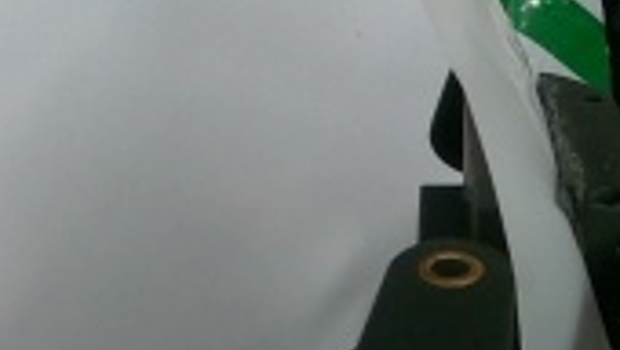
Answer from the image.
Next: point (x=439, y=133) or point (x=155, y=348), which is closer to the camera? Point (x=439, y=133).
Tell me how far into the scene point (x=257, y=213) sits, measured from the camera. About 301 mm.
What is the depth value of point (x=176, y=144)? About 308 mm.
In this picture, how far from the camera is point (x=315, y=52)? About 321 mm.
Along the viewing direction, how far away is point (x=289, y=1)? About 327 mm.
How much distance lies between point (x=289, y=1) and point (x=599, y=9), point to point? About 200 mm.
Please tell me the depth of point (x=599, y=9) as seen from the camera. About 141 mm.
